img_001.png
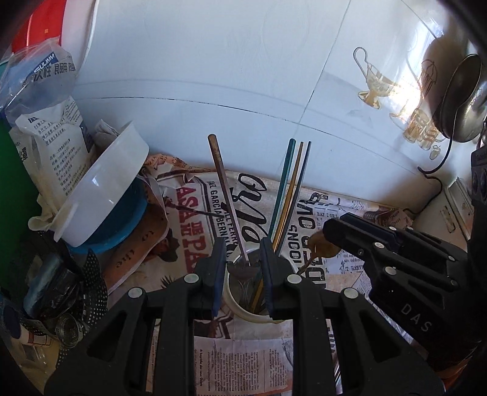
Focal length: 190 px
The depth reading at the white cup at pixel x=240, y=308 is 0.162 m.
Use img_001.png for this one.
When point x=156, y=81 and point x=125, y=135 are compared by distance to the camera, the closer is point x=125, y=135.
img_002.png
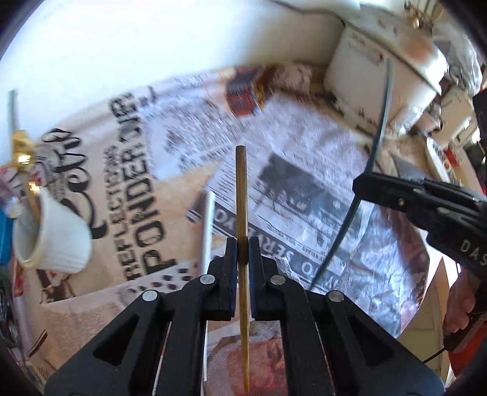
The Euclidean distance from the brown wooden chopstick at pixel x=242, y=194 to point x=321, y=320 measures 0.089 m.
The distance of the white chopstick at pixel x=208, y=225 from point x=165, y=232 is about 0.053 m.
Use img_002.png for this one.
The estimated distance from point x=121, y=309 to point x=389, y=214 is 0.426 m.
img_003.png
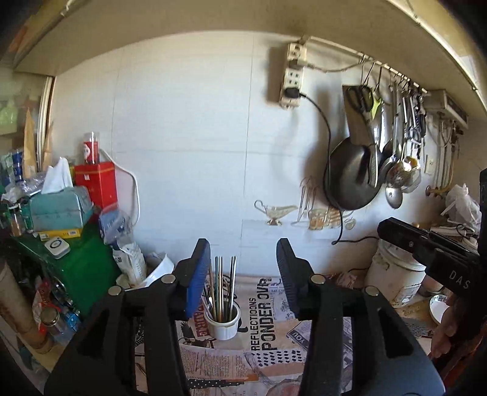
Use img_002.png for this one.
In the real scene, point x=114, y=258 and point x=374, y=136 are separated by 0.530 m, point to point.
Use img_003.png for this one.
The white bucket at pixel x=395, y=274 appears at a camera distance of 0.422 m.
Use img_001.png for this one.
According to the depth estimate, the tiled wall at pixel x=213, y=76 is 0.213 m from the camera.
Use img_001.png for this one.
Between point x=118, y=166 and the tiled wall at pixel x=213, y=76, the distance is 0.167 m.
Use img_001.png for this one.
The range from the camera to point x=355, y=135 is 0.275 m.
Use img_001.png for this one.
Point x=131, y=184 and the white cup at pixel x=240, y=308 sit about 0.225 m from each other.
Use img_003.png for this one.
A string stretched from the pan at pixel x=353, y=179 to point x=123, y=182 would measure 0.704 m.
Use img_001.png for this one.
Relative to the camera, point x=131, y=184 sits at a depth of 0.245 m.
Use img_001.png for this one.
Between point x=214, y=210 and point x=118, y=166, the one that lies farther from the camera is point x=214, y=210.
